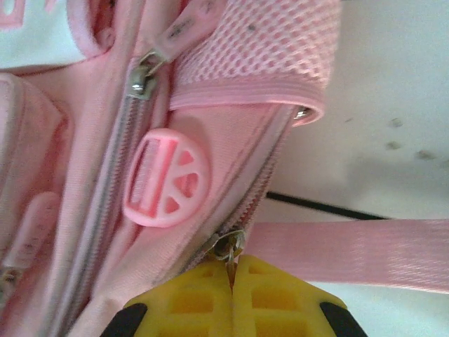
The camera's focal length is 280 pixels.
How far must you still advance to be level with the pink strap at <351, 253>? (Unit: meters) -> 0.016 m.
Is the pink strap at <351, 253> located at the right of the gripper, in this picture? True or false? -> True.
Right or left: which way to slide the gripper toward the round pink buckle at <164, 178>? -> Left.
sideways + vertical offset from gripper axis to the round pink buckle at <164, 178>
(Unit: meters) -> Left 0.022 m, up 0.029 m.
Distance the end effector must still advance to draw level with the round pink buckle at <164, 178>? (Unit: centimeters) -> 1.3 cm.
